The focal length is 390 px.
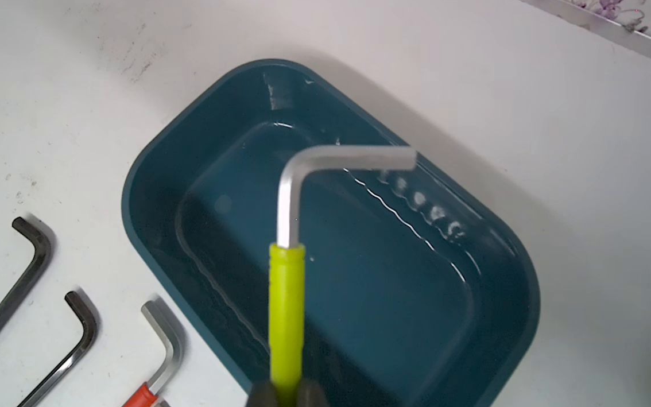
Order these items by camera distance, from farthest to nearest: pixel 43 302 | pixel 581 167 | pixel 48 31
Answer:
pixel 48 31 → pixel 581 167 → pixel 43 302

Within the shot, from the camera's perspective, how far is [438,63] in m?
0.361

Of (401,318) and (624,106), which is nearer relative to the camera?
(401,318)

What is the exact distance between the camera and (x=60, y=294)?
28.4cm

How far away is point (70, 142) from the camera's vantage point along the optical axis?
0.327 m

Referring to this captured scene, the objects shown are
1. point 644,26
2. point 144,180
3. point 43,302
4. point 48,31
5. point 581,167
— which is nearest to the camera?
point 144,180

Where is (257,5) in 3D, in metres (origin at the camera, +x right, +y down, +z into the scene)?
(-0.071, -0.190, 0.382)

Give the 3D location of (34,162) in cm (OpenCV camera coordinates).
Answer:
(-26.7, -3.5, 32.0)

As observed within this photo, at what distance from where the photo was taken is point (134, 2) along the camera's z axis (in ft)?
1.254

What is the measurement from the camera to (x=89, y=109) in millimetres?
338

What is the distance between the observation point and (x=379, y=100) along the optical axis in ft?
1.141

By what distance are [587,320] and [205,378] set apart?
266 mm

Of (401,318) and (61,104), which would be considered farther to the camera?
(61,104)

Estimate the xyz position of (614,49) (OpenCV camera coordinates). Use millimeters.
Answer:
(251, -128, 371)

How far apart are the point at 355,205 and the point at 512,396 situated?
15.5 cm

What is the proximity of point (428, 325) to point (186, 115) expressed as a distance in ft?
0.718

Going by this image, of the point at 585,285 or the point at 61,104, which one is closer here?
the point at 585,285

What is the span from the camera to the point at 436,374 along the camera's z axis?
0.271 m

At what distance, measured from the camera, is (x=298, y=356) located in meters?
0.090

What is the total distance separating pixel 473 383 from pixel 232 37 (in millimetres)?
332

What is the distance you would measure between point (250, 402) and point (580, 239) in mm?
303

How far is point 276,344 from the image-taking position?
3.47 inches

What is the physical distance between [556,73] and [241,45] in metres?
0.283
